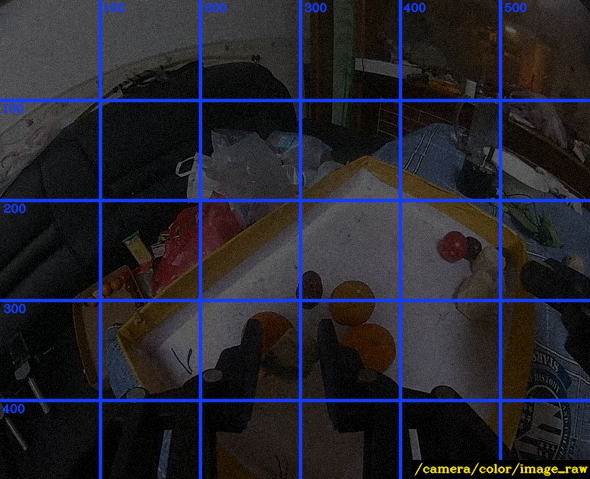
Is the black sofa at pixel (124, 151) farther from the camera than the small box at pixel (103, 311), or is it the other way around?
the black sofa

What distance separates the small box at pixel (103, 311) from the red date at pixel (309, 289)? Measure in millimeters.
about 626 mm

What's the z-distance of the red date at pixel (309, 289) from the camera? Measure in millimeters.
about 183 mm

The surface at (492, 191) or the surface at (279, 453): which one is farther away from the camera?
the surface at (492, 191)

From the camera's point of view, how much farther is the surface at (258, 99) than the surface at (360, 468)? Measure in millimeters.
about 844 mm

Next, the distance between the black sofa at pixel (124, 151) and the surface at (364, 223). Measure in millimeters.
about 731 mm

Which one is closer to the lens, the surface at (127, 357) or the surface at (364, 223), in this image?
the surface at (127, 357)

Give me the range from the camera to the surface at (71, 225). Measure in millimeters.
about 534 mm

